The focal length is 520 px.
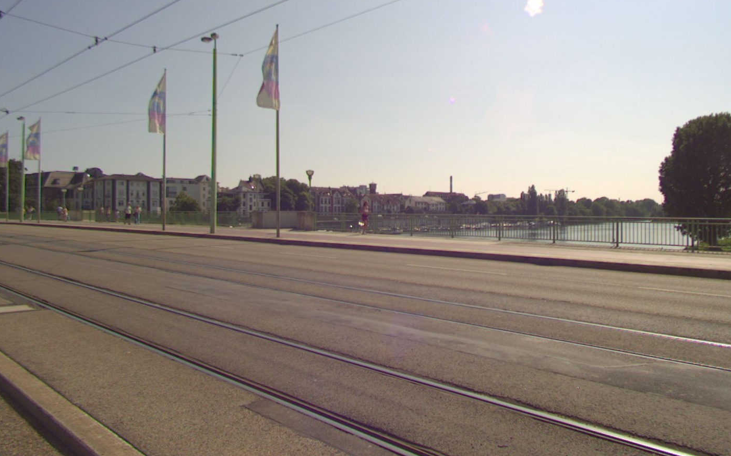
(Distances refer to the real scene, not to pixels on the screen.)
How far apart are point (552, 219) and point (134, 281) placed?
1525cm

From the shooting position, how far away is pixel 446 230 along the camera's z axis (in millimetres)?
23733

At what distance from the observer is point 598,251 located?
16.7 m

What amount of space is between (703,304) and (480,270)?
563 centimetres

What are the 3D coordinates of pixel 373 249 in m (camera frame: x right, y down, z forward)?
(0.34, 0.77, 19.69)

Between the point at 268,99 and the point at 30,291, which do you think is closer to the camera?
the point at 30,291

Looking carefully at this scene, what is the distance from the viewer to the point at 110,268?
12.8 metres

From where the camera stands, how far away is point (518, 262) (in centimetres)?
1536

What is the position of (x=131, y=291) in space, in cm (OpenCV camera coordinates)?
(-393, 102, 912)

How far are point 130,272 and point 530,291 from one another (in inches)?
331

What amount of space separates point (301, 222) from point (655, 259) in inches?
810

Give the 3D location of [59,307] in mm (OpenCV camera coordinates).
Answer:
(-4273, 1069, 7668)

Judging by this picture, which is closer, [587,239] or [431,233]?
[587,239]

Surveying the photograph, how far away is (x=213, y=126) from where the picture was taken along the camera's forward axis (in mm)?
29026

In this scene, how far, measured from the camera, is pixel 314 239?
79.2 feet

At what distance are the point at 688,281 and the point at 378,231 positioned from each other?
16895 millimetres

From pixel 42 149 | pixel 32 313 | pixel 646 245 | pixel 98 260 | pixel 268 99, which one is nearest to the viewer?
pixel 32 313

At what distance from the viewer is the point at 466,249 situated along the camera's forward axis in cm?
1797

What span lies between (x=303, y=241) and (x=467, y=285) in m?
13.7

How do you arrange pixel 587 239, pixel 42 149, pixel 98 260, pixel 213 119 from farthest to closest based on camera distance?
pixel 42 149
pixel 213 119
pixel 587 239
pixel 98 260

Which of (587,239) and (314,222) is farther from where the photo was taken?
(314,222)

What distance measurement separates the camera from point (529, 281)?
10.8 m

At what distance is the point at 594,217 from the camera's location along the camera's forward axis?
61.8ft
